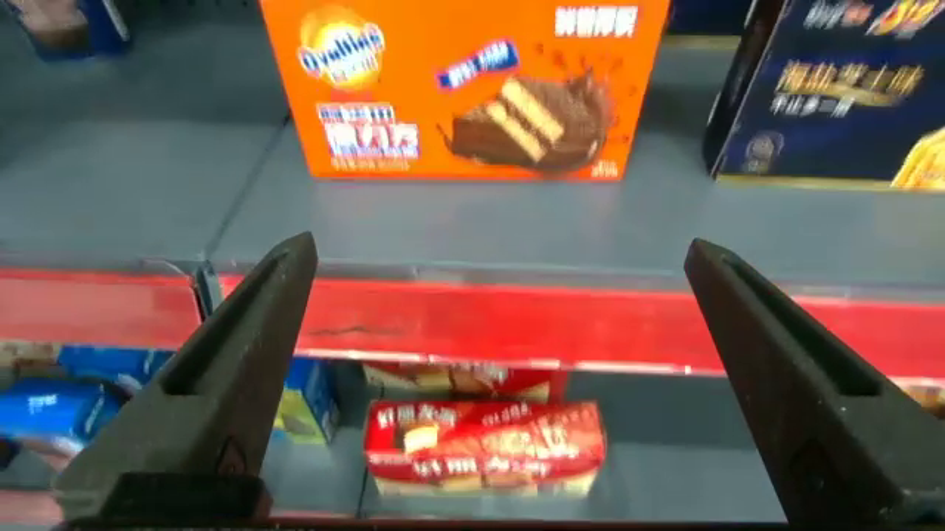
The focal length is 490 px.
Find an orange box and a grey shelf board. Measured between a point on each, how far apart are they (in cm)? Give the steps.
Orange box: at (483, 89), depth: about 22.9 cm
Grey shelf board: at (579, 233), depth: about 23.8 cm
Gap in the image plane: about 8.3 cm
Depth gap = 23.8 - 22.9 = 0.9 cm
Total distance = sqrt(gap in the image plane^2 + depth gap^2) = sqrt(8.3^2 + 0.9^2) = 8.3 cm
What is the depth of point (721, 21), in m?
0.38
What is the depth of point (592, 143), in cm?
24.8
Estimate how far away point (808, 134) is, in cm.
24.0
